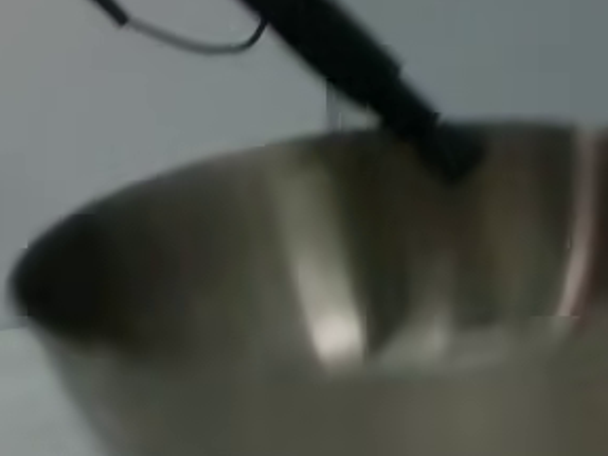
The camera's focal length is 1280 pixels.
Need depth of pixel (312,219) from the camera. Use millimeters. Looks like 474 mm.
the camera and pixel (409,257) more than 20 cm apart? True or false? true
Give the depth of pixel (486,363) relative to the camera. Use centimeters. About 29.5 cm from the camera.
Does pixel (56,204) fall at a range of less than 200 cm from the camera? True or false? true
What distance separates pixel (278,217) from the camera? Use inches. Approximately 18.6 in.
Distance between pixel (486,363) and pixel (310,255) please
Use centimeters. ~18.3 cm
